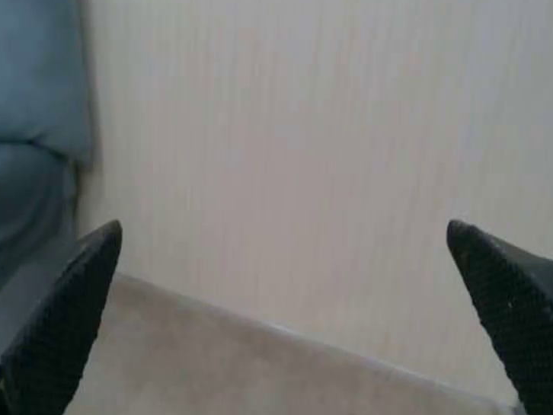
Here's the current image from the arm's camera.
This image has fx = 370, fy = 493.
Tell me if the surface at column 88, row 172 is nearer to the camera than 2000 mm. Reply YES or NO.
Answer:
YES.
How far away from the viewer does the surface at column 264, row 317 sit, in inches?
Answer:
About 38.4 in.
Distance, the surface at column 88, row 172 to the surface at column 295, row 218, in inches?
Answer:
About 23.5 in.
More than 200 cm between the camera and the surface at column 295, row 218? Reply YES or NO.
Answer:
NO.
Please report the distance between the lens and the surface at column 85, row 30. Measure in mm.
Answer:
About 910 mm.
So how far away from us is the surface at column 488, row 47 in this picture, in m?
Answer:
About 0.681 m.
